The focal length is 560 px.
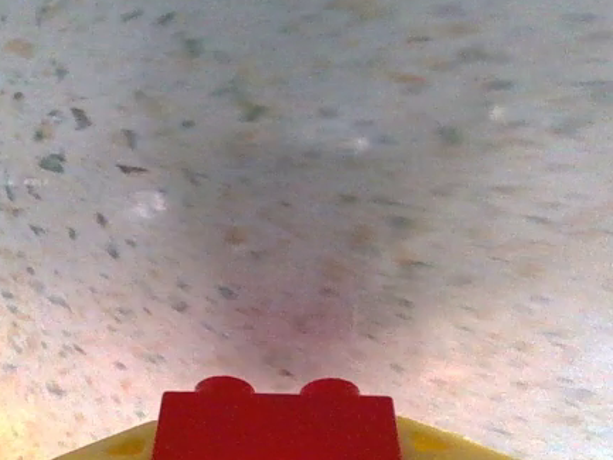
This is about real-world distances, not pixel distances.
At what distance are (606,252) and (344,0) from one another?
57 millimetres

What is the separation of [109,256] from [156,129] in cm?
2.8

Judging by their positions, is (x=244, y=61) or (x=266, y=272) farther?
(x=266, y=272)

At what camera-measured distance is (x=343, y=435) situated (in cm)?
7.5

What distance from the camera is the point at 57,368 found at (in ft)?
0.38

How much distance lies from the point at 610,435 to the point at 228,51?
114 millimetres

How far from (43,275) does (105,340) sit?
0.065ft

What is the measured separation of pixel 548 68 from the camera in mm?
69

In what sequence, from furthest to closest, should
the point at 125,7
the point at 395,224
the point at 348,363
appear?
the point at 348,363 > the point at 395,224 > the point at 125,7

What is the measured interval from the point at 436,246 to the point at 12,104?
0.07 metres

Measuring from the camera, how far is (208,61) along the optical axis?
0.07m

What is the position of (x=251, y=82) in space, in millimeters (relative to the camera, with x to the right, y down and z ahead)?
(-7, -19, 72)

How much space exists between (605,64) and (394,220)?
0.110 ft

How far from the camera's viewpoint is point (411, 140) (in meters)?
0.08

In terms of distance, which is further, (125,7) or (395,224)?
(395,224)

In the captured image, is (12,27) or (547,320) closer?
(12,27)

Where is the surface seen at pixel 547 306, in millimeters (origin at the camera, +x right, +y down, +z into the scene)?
(41, 13, 97)

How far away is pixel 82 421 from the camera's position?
0.13 meters

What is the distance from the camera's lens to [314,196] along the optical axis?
83mm

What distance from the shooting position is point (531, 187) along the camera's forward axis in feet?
0.27

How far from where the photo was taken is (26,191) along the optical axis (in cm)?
8.4

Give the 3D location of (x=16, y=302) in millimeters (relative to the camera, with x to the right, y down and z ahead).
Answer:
(-56, 14, 102)

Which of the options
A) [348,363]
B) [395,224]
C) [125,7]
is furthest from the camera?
[348,363]
